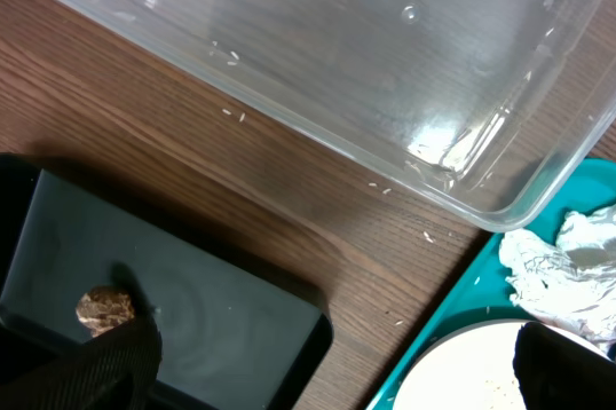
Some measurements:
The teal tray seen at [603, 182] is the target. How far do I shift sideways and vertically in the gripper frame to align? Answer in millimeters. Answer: Right 191 mm, down 30 mm.
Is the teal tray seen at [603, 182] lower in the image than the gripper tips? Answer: No.
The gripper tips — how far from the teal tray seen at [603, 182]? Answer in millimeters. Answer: 261 mm.
